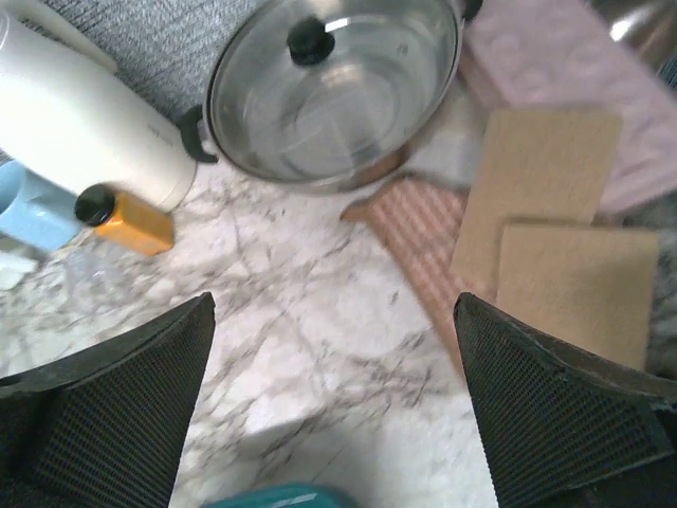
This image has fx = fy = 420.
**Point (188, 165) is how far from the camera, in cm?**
51.4 cm

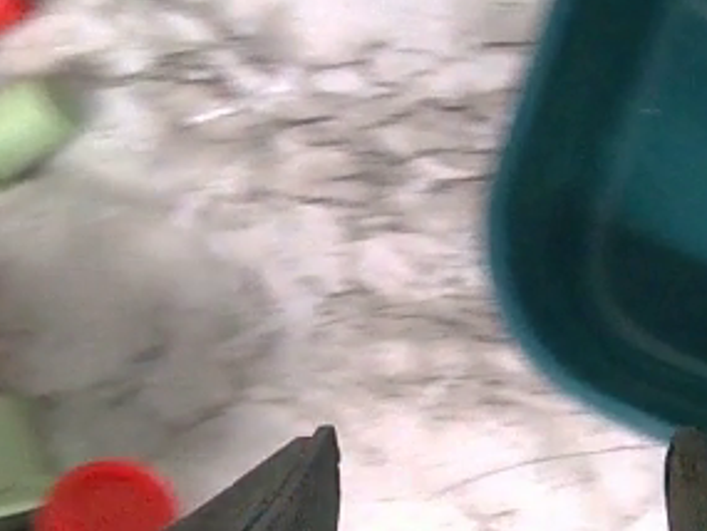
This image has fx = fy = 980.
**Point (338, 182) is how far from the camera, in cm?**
34.3 cm

